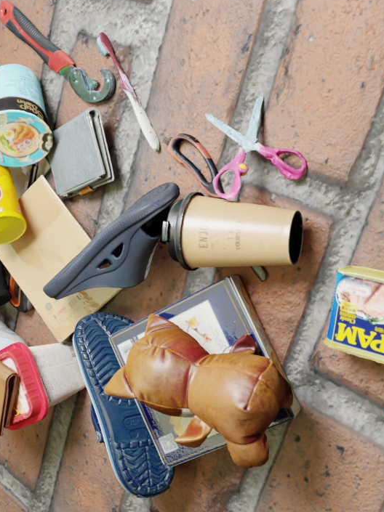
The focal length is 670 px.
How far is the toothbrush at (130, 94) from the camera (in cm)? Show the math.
Opposite edges: (99, 34), (159, 150)
Physical size across the line of sight ≈ 17.5 cm
Size in the image = sqrt((159 - 99)^2 + (150 - 34)^2) = 131 px
Distance = focal length * physical size / size in the image = 670 * 17.5 / 131 = 89.5 cm
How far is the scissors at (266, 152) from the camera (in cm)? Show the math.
Opposite edges: (213, 188), (305, 157)
Physical size across the line of sight ≈ 10.9 cm
Size in the image = sqrt((305 - 213)^2 + (188 - 157)^2) = 97 px
Distance = focal length * physical size / size in the image = 670 * 10.9 / 97 = 75.3 cm
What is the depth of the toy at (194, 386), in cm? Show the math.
Opposite edges: (105, 385), (268, 458)
Physical size across the line of sight ≈ 19.9 cm
Size in the image = sqrt((268 - 105)^2 + (458 - 385)^2) = 179 px
Distance = focal length * physical size / size in the image = 670 * 19.9 / 179 = 74.5 cm
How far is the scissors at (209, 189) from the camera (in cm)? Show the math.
Opposite edges: (166, 138), (266, 279)
Physical size across the line of sight ≈ 21.4 cm
Size in the image = sqrt((266 - 166)^2 + (279 - 138)^2) = 173 px
Distance = focal length * physical size / size in the image = 670 * 21.4 / 173 = 82.9 cm
